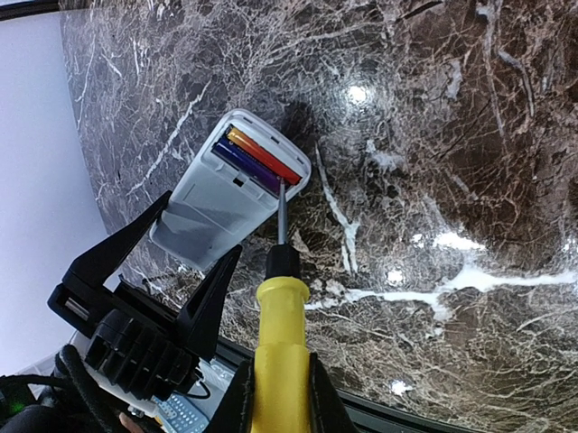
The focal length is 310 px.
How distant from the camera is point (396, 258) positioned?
0.144 metres

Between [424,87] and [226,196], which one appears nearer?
[424,87]

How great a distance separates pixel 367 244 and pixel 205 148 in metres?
0.096

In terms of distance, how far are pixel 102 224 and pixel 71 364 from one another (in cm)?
64.4

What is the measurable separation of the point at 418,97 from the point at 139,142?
0.972 feet

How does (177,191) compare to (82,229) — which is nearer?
(177,191)

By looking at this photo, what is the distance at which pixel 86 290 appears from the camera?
0.144 meters

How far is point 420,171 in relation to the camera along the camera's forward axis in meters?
0.121

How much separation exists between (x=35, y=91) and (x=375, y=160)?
76.9 cm

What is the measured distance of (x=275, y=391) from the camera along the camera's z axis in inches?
2.93

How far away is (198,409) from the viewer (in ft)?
2.047

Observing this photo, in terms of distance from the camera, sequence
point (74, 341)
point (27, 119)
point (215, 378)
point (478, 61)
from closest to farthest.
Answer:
point (478, 61) → point (74, 341) → point (215, 378) → point (27, 119)

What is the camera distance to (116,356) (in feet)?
0.276

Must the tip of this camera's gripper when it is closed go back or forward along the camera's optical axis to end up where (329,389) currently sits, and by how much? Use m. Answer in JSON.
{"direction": "back", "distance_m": 0.021}

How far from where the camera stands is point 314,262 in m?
0.185

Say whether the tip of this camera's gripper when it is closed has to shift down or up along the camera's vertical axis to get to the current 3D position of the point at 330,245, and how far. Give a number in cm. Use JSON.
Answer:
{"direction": "up", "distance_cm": 3.6}

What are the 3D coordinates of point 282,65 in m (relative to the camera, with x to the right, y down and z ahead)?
(0.001, -0.080, 0.151)

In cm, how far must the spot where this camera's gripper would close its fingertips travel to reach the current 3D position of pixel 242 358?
24.7

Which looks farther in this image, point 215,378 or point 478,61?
point 215,378

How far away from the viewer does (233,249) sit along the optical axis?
20.4 cm

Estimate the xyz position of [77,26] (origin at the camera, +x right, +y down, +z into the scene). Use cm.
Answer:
(-36.4, -34.1, 39.6)

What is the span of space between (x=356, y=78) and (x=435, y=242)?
81 mm

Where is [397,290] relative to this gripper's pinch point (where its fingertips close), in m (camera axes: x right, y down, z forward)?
(0.060, -0.014, 0.055)

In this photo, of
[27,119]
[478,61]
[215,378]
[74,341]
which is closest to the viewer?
[478,61]

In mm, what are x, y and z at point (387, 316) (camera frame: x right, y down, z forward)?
(59, 55, 159)

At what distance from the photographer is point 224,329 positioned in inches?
12.61

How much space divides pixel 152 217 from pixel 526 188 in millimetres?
191
